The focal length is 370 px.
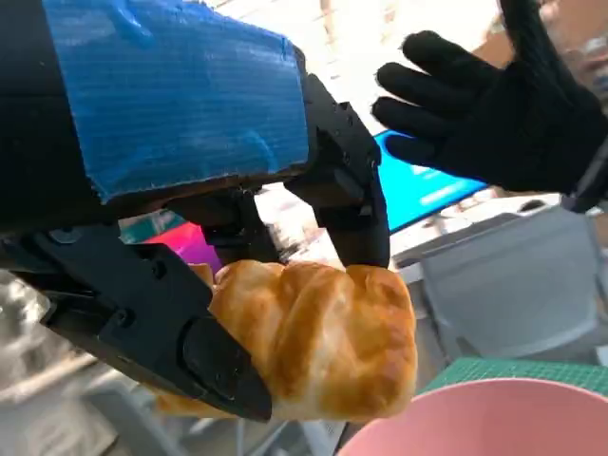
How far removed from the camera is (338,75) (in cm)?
414.3

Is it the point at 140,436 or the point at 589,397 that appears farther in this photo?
the point at 140,436

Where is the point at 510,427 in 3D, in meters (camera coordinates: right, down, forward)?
(0.158, 0.151, 0.281)

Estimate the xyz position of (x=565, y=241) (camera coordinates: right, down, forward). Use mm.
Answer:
(687, 30, 964)

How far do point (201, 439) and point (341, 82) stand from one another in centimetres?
391.5

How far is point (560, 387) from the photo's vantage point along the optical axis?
0.261 m

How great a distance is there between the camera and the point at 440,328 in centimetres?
104.9

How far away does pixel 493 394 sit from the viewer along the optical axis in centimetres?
29.2

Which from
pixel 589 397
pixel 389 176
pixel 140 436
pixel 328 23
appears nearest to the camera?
pixel 589 397

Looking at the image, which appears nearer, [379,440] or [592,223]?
[379,440]

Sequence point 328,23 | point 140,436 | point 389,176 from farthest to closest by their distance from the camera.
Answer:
1. point 328,23
2. point 389,176
3. point 140,436

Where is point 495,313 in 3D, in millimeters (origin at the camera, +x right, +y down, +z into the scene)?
(532, 231, 1022)

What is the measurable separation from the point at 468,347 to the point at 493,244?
0.969 feet

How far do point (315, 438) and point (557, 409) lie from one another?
4.180ft

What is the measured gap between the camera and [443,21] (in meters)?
3.982

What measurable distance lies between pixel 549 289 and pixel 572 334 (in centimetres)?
13.8

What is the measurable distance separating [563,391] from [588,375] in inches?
7.46

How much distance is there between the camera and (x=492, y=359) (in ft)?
1.698

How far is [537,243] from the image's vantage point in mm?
986

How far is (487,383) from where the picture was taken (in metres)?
0.296

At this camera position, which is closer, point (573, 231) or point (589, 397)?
point (589, 397)

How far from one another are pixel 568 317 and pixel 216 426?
100.7 cm

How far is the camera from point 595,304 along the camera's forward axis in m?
0.974
